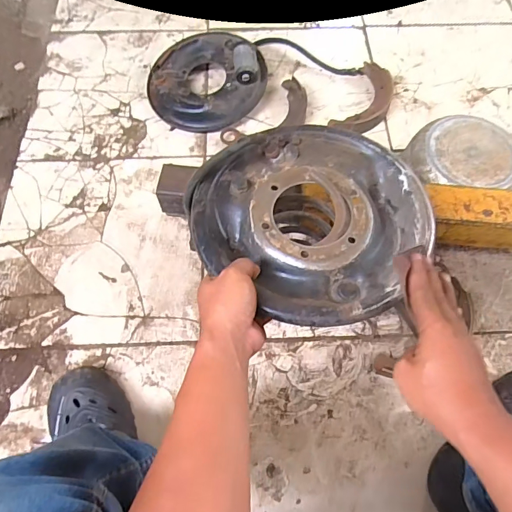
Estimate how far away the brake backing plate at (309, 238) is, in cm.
47.8
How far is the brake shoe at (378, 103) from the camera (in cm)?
93.7
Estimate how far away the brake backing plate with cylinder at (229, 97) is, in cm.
93.0
